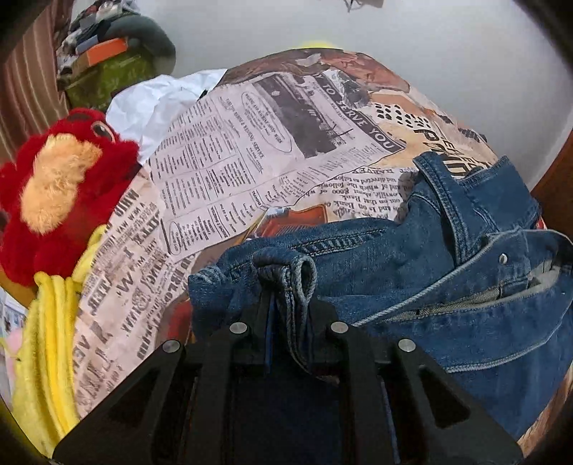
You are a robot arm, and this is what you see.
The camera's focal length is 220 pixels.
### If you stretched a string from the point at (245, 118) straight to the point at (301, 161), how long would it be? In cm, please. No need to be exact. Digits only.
10

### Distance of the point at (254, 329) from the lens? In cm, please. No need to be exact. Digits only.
8

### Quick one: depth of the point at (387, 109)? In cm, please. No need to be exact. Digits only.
30

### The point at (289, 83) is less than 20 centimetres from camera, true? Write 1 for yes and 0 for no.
0

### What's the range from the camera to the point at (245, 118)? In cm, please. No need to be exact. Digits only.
26

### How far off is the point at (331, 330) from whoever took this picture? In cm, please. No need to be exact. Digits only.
7

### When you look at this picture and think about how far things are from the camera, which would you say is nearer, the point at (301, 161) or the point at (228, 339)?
point at (228, 339)

